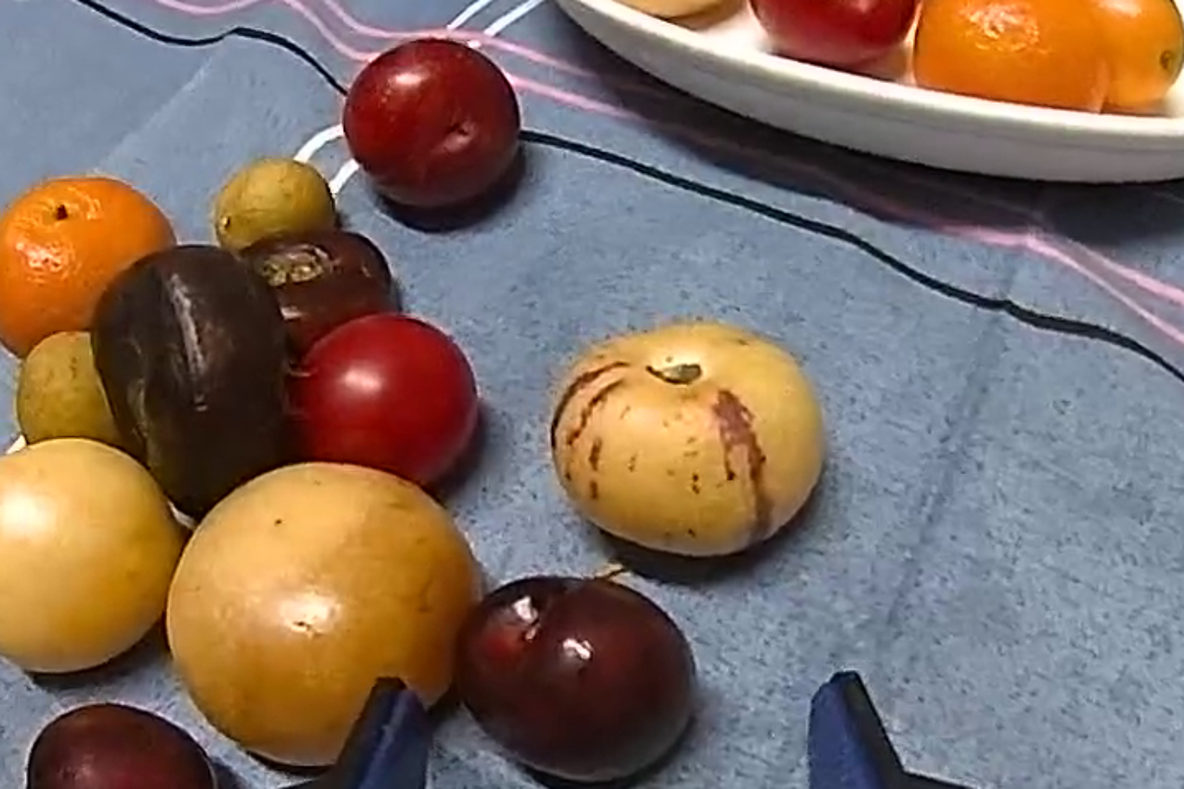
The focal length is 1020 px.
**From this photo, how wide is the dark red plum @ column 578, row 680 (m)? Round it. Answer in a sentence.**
The dark red plum @ column 578, row 680 has a width of 0.03 meters.

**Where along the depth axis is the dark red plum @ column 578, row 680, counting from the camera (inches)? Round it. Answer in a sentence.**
The camera sees the dark red plum @ column 578, row 680 at a depth of 5 inches.

